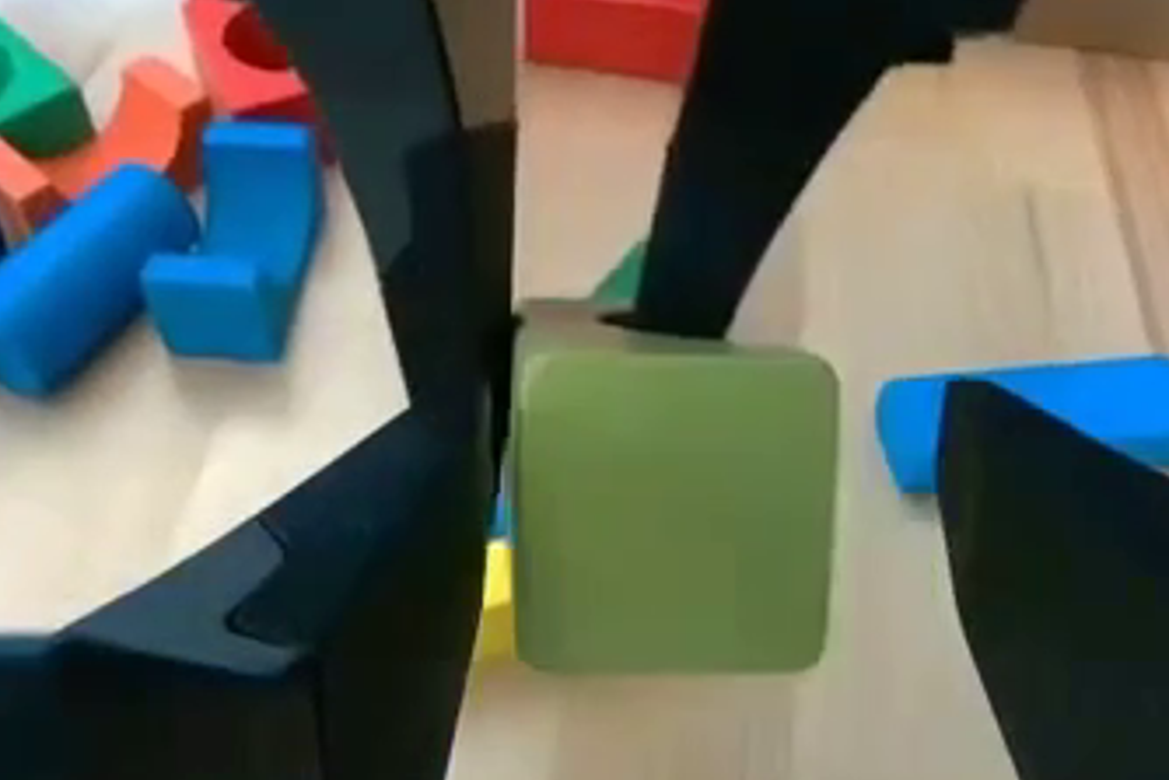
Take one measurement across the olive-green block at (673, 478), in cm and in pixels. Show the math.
Actual size ≈ 3.5 cm
Edges: (673, 341), (673, 673)
Size in pixels = 673 − 341 = 332 px
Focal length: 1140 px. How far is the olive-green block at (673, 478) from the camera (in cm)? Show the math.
Distance = focal length × actual size ÷ size in pixels = 1140 × 3.5 ÷ 332 = 12.0 cm
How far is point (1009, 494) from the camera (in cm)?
8.6
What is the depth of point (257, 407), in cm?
28.2
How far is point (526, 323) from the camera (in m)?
0.134
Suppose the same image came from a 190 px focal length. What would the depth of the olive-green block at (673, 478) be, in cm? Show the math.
Distance = focal length × actual size ÷ size in pixels = 190 × 3.5 ÷ 332 = 2.0 cm
